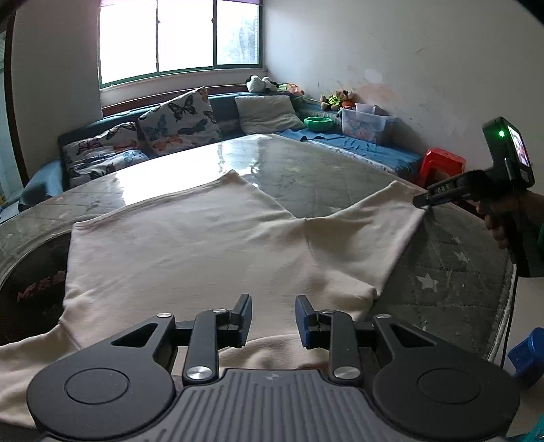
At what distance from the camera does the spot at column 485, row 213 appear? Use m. 0.230
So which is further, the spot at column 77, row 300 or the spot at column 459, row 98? spot at column 459, row 98
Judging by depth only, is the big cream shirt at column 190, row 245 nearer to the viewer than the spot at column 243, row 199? Yes
